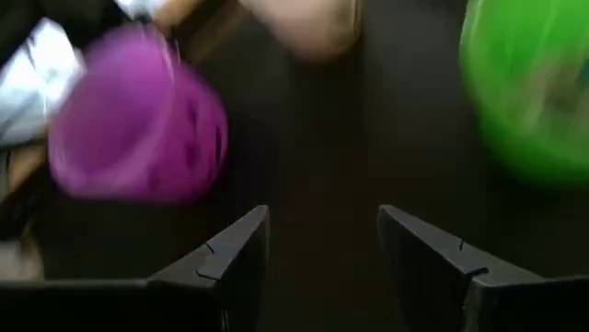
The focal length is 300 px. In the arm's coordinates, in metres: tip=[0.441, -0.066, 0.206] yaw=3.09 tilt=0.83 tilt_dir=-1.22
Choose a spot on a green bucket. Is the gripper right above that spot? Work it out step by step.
Green bucket: pixel (528, 83)
Going straight down, the gripper lands at: (397, 261)
Error right in the picture: about 0.127 m
Error up in the picture: about 0.135 m
Picture right, in the arm's axes = (cos(yaw), sin(yaw)) = (cos(3.09), sin(3.09)) = (-0.999, 0.052)
Picture up, in the arm's axes = (-sin(yaw), cos(yaw)) = (-0.052, -0.999)
Move = error right * picture right + error up * picture up = 0.127 * (-0.999, 0.052) + 0.135 * (-0.052, -0.999) = (-0.134, -0.128) m
Target = tip + move = (0.441, -0.066) + (-0.134, -0.128) = (0.307, -0.194) m
Distance to move = sqrt((-0.134)^2 + (-0.128)^2) = 0.185 m
Lined up (within 0.02 m)? 0.185 >= 0.02, so no
